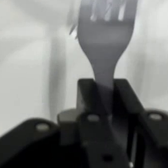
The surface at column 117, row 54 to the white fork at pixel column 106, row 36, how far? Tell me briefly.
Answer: Straight line: 0.4 in.
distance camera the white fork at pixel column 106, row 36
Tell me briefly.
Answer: 6.4 in from the camera.
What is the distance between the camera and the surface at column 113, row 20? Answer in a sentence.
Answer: It's roughly 6.3 in from the lens.
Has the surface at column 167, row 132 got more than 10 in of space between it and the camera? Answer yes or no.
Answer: No.
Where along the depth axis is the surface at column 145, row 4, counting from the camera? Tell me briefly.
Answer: Around 10.3 in.
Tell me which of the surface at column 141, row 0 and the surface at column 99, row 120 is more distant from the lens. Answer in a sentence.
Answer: The surface at column 141, row 0 is more distant.
